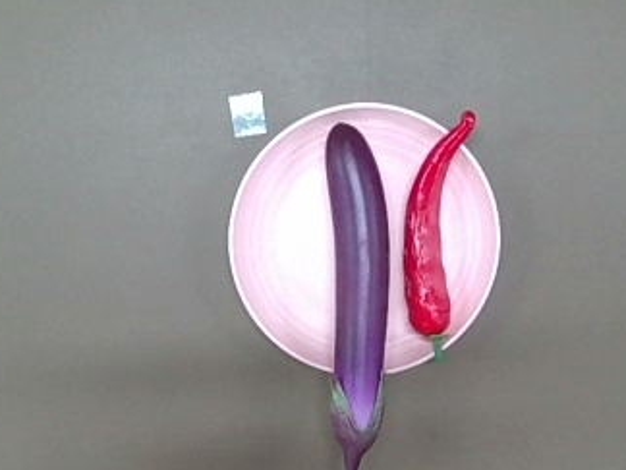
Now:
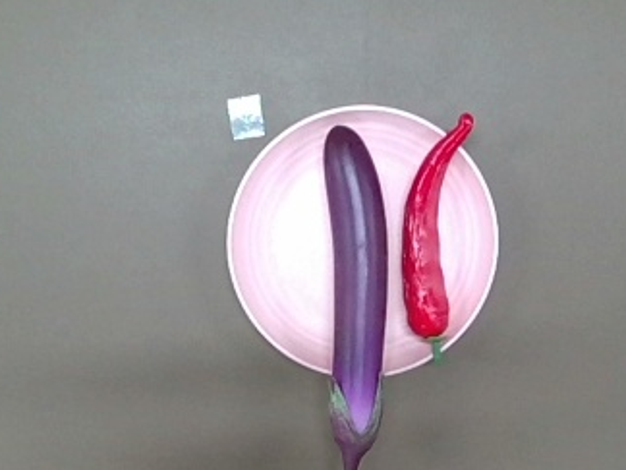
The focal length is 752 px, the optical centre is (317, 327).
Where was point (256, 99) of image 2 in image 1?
[257, 97]
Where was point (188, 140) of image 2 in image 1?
[189, 137]
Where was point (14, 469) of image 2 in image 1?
[15, 466]
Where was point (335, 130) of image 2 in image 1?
[337, 128]
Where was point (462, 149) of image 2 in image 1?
[464, 147]
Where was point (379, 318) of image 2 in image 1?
[381, 315]
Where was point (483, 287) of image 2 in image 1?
[485, 285]
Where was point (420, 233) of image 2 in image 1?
[422, 230]
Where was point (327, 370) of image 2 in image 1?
[328, 368]
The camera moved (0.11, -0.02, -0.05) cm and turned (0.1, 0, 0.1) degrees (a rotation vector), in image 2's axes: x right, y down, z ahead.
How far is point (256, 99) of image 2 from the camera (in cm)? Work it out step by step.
Same point in image 1: (257, 97)
Lens distortion: small
With the camera's turn undone = (257, 97) rotated by (-0.1, 0, -0.1) degrees = (257, 99)
Disparity in x = 257 - 256 = 1 px, too small to triangulate
Depth by eye ~ 55.1 cm
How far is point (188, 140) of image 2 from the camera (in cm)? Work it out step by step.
Same point in image 1: (189, 137)
Lens distortion: small
With the camera's turn undone = (189, 137) rotated by (-0.1, 0, -0.1) degrees = (189, 139)
Disparity in x = 189 - 188 = 1 px, too small to triangulate
Depth by eye ~ 55.5 cm
